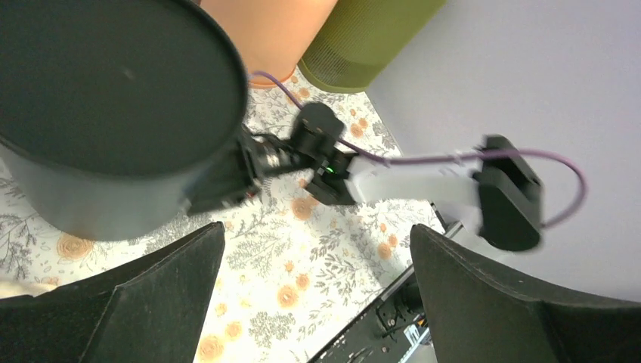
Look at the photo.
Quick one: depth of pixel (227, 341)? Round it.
20 in

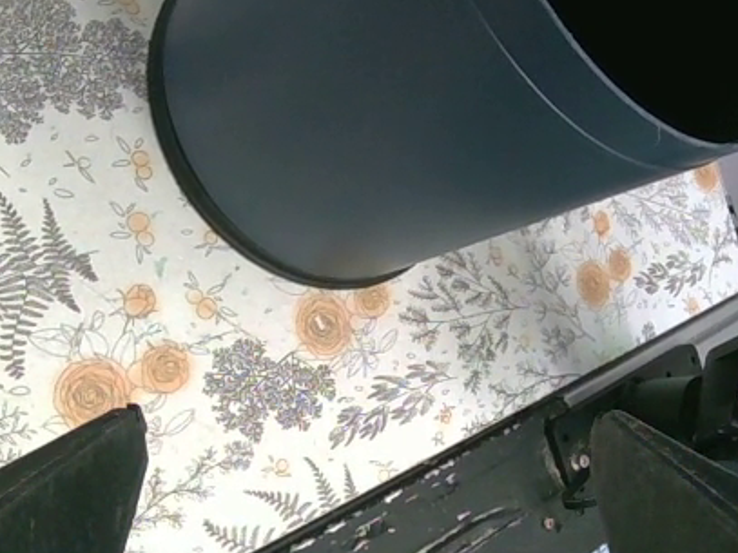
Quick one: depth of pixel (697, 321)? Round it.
28 in

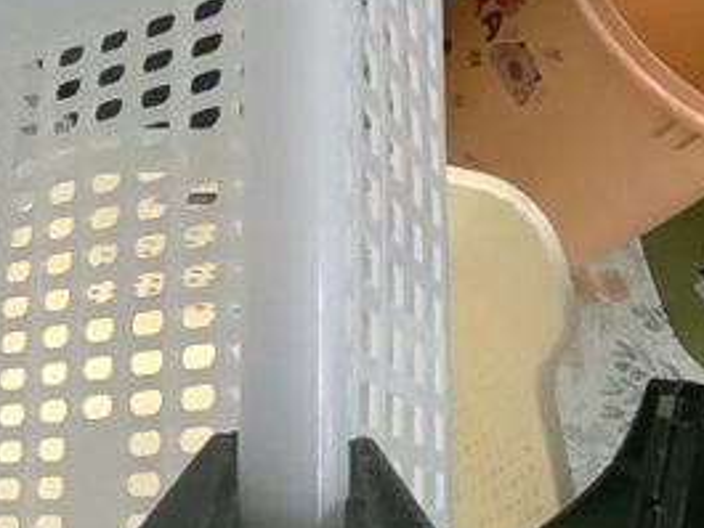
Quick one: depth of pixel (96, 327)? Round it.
10 in

